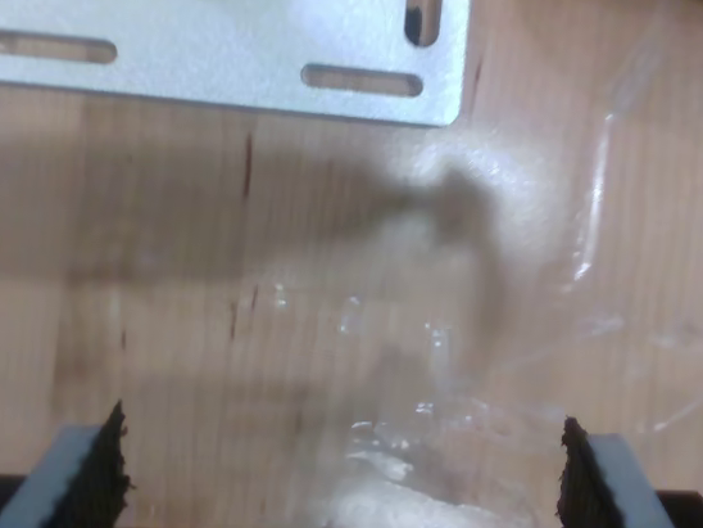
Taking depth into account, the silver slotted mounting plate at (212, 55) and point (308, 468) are 11 cm apart.
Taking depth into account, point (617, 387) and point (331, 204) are 9 cm apart.
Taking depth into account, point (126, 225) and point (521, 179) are 10 cm apart.
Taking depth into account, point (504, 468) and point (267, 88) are 12 cm apart.
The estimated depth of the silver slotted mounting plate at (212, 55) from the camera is 19 cm.
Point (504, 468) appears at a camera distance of 21 cm.
